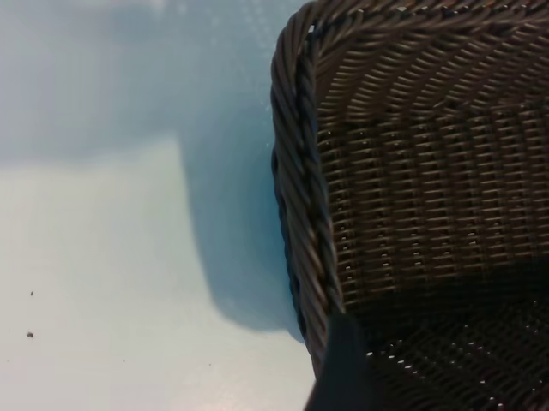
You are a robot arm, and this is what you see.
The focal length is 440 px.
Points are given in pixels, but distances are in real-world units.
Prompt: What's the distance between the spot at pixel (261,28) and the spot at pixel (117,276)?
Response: ~0.158 m

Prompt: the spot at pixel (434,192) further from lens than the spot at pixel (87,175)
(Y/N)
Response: Y

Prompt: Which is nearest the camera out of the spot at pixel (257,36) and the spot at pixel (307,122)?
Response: The spot at pixel (307,122) is closest.

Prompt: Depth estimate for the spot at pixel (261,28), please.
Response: It's roughly 0.257 m from the lens.

